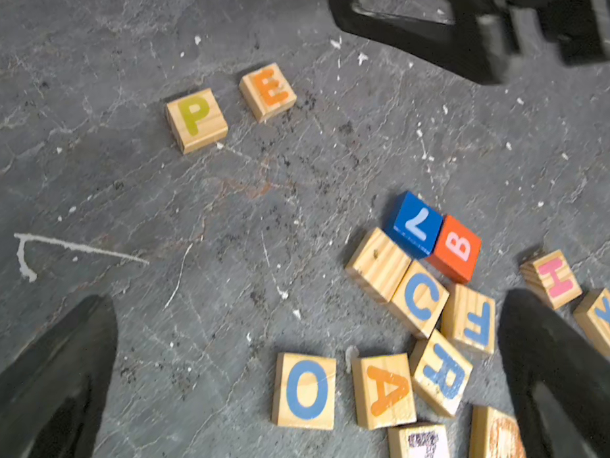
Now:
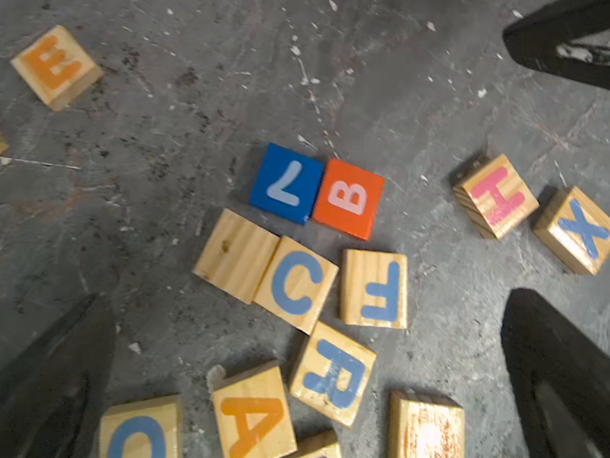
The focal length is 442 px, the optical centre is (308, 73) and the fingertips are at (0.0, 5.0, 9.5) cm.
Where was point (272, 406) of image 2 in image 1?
[402, 382]
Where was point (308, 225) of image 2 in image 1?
[429, 258]
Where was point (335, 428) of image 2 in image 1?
[435, 420]
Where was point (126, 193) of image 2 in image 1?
[300, 196]
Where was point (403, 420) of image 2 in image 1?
[488, 421]
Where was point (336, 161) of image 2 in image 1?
[451, 217]
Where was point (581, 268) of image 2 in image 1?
[608, 348]
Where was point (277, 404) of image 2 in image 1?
[405, 381]
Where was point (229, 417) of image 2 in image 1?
[372, 381]
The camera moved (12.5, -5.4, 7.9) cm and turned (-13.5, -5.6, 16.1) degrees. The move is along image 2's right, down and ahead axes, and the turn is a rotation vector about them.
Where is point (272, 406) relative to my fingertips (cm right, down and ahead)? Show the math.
Match in image 1: (402, 382)
Lens distortion: small
Without the rotation = (402, 382) rotated by (13.5, 5.6, -16.1) degrees = (497, 216)
Shift in x = 497 - 272 = 225 px
Pixels from centre = 497 - 308 = 189 px
Depth = (focal length * move right - pixels from centre * move ahead) / shift = (442 * 12.5 - 189 * 7.9) / 225 = (5525 - 1493.1) / 225 = 4031.9 / 225 = 17.9 cm
Right of the camera ≈ -1.4 cm
Down from the camera ≈ 12.6 cm
From the fingertips = (right, down, depth) - fingertips = (-1.4, 12.6, 17.9) - (0.0, 5.0, 9.5) = (-1.4, 7.6, 8.4) cm
Between the fingers? no
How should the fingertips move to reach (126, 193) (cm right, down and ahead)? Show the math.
Match in image 1: (300, 196)
Lens distortion: small
Without the rotation = (300, 196) rotated by (13.5, 5.6, -16.1) degrees = (362, 82)
Shift in x = 362 - 126 = 236 px
Pixels from centre = 362 - 308 = 54 px
Depth = (focal length * move right - pixels from centre * move ahead) / shift = (442 * 12.5 - 54 * 7.9) / 236 = (5525 - 426.6) / 236 = 5098.4 / 236 = 21.6 cm
Right of the camera ≈ -8.9 cm
Down from the camera ≈ 5.5 cm
From the fingertips = (right, down, depth) - fingertips = (-8.9, 5.5, 21.6) - (0.0, 5.0, 9.5) = (-8.9, 0.5, 12.1) cm
Between the fingers? no
